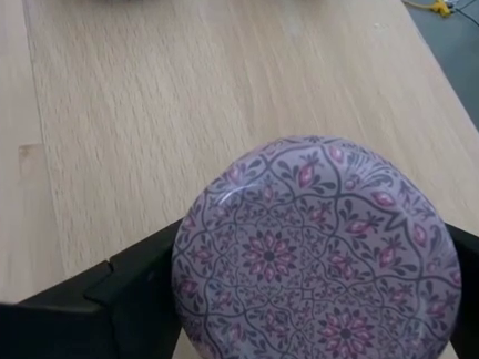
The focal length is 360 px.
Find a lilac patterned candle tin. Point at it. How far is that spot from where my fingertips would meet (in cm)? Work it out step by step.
Where the fingertips would meet: pixel (303, 229), depth ≈ 10.9 cm
Lilac patterned candle tin: pixel (317, 280), depth ≈ 7.3 cm
Forward = object depth − fingertip depth = 7.3 − 10.9 = -3.6 cm
Right of the fingertips ≈ -0.1 cm
Down from the fingertips ≈ 0.4 cm
Distance = √(forward² + right² + down²) = √((-3.6)² + (-0.1)² + 0.4²) = 3.6 cm
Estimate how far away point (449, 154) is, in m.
0.17
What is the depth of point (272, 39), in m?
0.16
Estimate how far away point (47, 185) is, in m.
0.25
